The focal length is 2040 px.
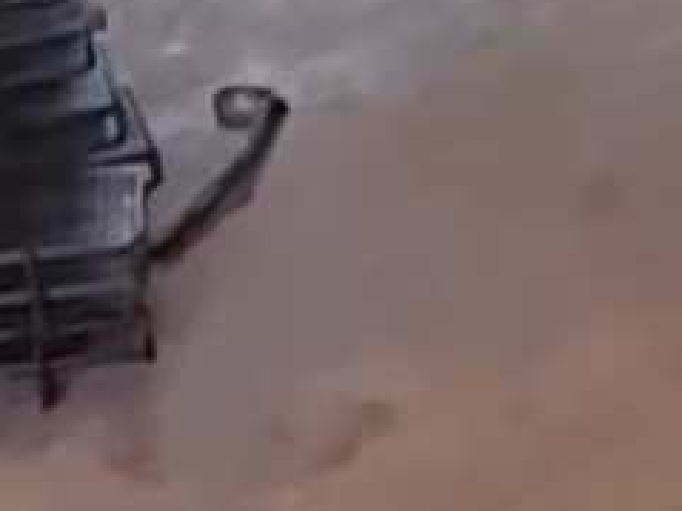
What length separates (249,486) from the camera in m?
1.681

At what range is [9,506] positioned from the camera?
1.688 m

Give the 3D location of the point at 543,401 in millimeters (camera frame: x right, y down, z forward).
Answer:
(171, 123, 1731)

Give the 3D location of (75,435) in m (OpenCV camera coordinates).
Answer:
(-0.222, 0.150, 1.770)

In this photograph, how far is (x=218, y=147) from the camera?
211.0cm

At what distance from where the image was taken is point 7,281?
1.677 metres

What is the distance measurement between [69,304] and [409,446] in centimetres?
30.1

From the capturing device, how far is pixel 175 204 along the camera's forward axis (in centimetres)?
208.3

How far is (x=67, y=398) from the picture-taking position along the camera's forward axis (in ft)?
5.760

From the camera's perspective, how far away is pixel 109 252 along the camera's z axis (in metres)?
1.668

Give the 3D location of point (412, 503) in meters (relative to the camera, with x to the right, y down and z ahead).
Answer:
(0.058, 0.196, 1.640)

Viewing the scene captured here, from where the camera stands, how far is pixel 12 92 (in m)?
1.824

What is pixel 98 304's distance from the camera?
1.716 meters
